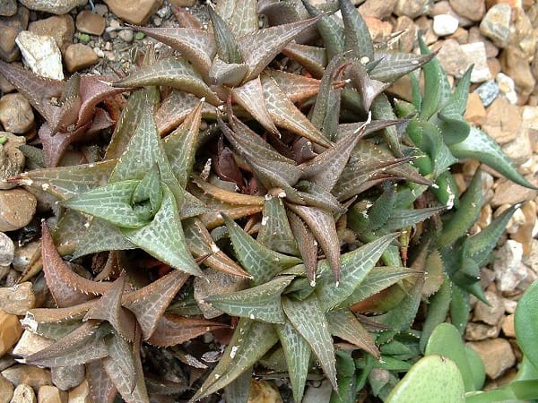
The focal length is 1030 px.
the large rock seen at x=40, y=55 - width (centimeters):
1.3
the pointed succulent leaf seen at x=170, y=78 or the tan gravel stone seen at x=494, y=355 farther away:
tan gravel stone
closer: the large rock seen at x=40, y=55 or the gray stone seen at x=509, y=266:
large rock
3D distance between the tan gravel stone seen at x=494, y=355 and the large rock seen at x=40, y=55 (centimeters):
22.2
